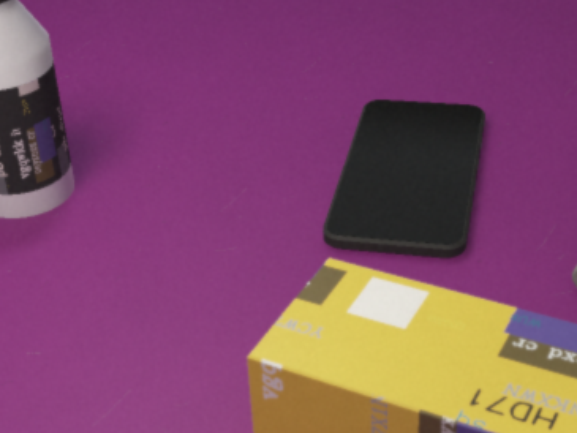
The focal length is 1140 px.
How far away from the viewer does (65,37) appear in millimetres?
810

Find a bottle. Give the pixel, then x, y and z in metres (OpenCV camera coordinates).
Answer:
[5, 97], at (-0.144, -0.061, 0.575)

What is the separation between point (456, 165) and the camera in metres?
0.62

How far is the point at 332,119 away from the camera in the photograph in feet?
2.27

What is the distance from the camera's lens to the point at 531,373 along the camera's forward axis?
0.38 m

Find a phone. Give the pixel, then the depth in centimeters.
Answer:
(408, 180), 61.3 centimeters

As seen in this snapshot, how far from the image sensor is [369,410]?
0.38 metres

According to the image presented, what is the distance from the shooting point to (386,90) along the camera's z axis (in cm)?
71.8
